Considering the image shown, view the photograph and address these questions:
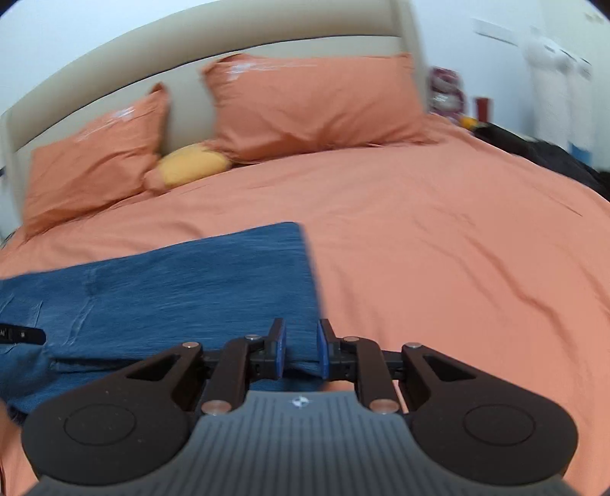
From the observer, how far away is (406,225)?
360mm

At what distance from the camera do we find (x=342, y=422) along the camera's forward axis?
0.169 ft

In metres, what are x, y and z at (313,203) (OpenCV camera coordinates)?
(0.013, -0.086, 0.440)

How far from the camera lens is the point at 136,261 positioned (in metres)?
0.29

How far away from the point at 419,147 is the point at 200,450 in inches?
31.15

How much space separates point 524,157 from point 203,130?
3.353ft

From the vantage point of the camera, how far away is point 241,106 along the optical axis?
687mm

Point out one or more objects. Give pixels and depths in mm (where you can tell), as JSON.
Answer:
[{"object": "sheet", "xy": [458, 248], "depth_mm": 303}, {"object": "jeans", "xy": [191, 282]}, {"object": "beige headboard", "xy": [191, 73], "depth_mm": 746}]

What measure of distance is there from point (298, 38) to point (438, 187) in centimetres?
79.7

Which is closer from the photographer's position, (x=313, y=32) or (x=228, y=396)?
(x=228, y=396)

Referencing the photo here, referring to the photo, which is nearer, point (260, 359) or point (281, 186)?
point (260, 359)

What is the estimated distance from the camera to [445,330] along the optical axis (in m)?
0.21

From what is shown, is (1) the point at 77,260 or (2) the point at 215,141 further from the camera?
(2) the point at 215,141

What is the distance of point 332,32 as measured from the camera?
0.81 meters

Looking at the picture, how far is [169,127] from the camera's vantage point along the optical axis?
80.4cm

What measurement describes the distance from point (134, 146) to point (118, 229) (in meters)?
0.30

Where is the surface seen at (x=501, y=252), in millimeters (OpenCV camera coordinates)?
(238, -7, 282)

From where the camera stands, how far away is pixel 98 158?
595mm
